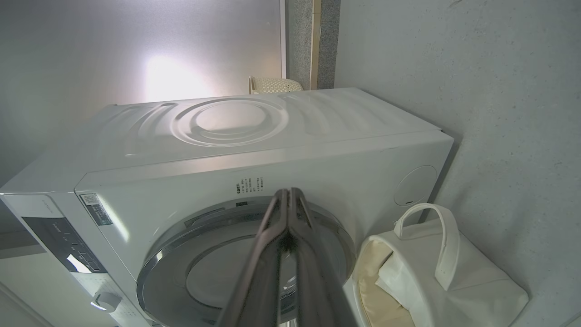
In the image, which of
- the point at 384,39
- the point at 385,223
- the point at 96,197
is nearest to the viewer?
the point at 96,197

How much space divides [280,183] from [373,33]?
24.45 inches

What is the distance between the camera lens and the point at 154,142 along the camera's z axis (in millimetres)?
444

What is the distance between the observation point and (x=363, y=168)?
0.45 metres

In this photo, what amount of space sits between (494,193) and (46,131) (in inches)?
70.15

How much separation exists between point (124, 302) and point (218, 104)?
1.741ft

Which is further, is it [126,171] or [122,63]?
[122,63]

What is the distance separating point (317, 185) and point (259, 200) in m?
0.12

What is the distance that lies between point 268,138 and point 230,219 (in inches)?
6.75

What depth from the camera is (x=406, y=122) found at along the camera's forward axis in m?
0.53

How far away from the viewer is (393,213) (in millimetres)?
540

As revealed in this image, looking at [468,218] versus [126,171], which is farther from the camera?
[468,218]

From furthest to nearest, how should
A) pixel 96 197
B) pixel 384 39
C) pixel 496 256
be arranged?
pixel 384 39 > pixel 496 256 > pixel 96 197

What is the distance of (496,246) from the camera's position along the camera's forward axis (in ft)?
1.38

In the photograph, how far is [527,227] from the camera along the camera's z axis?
36.7cm

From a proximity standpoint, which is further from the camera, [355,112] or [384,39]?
[384,39]

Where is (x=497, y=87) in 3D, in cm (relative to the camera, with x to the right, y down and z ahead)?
(38.3, -13.8, 39.2)

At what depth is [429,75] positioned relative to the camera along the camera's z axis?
1.757ft

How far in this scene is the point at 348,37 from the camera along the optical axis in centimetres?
85.8

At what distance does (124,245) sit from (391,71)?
790 mm

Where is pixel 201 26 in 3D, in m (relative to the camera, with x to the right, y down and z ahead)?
(-0.421, -0.660, 1.065)

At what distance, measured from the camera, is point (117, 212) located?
1.223ft

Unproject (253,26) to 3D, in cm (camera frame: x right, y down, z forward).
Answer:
(-17.7, -69.4, 112.3)
